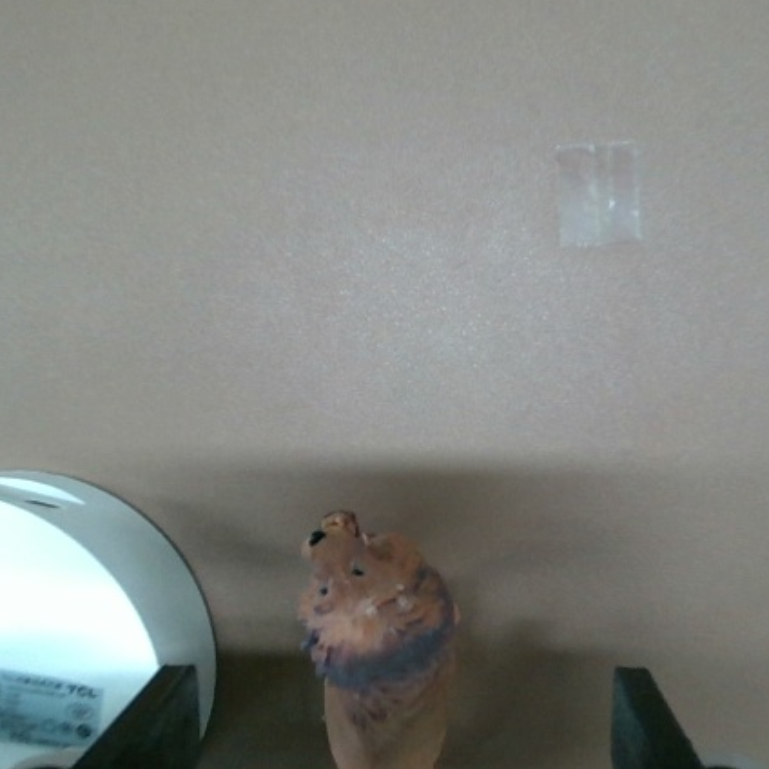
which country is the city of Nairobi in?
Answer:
Nairobi is in Kenya.
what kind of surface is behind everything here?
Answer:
It's a plain, smooth beige or tan surface with a slight sheen.
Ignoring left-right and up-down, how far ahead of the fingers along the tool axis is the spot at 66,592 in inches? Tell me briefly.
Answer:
The spot at 66,592: 0.5 inches.
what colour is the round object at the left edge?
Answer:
White
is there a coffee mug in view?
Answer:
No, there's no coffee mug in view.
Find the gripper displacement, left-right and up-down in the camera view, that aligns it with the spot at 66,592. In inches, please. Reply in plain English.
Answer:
3.4 inches to the left and 0.7 inches up, then it's aligned.
